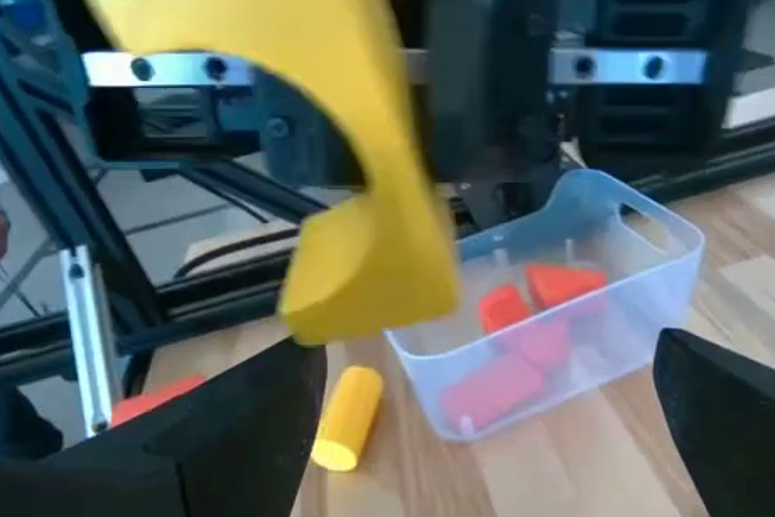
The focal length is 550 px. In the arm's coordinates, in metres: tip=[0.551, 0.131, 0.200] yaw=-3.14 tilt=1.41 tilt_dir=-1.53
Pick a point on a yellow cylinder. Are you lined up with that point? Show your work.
Yellow cylinder: at (346, 418)
Going straight down, the gripper lands at: (494, 352)
Offset right in the picture ≈ -0.107 m
Offset up in the picture ≈ 0.155 m, ignoring height (the point only appears below the landing spot because of the viewpoint)
Picture right, in the arm's axes = (cos(yaw), sin(yaw)) = (cos(-3.14), sin(-3.14)) = (-1.000, -0.002)
Picture up, in the arm's axes = (-sin(yaw), cos(yaw)) = (0.002, -1.000)
Move = offset right × picture right + offset up × picture up = -0.107 × (-1.000, -0.002) + 0.155 × (0.002, -1.000) = (0.107, -0.155) m
Goal = tip + move = (0.551, 0.131) + (0.107, -0.155) = (0.658, -0.024) m
Distance to move = √(0.107² + (-0.155)²) = 0.188 m
Lined up (within 0.02 m)? 0.188 ≥ 0.02, so no
